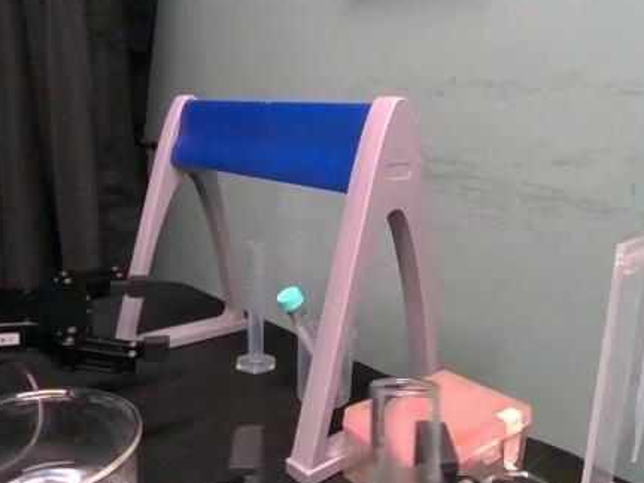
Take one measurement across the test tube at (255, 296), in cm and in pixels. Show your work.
Real span ~ 13.7 cm
Edge pixels: (255, 240), (255, 373)
Span in pixels = 373 - 240 = 133 px
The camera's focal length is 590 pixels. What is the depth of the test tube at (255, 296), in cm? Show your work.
Distance = focal length * real span / span in pixels = 590 * 13.7 / 133 = 60.8 cm
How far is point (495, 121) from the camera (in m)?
0.763
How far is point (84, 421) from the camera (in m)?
0.293
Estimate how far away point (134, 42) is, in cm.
120.4
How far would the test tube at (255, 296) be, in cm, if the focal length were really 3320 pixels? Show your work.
Distance = focal length * real span / span in pixels = 3320 * 13.7 / 133 = 342.0 cm
